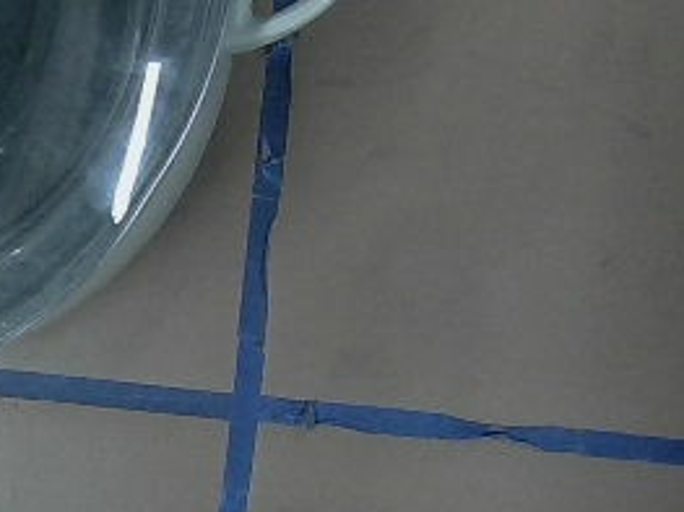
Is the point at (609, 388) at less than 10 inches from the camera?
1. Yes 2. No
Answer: 2. No
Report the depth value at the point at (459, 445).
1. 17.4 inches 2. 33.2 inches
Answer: 1. 17.4 inches
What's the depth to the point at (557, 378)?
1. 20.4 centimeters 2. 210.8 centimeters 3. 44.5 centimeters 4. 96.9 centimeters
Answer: 3. 44.5 centimeters
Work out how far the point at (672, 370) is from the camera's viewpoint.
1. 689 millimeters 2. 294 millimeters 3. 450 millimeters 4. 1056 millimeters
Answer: 3. 450 millimeters
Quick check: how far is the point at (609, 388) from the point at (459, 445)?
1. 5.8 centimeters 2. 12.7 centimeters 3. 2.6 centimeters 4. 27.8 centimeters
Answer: 1. 5.8 centimeters
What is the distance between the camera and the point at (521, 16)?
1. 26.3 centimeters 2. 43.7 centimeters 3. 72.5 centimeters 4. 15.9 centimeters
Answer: 2. 43.7 centimeters
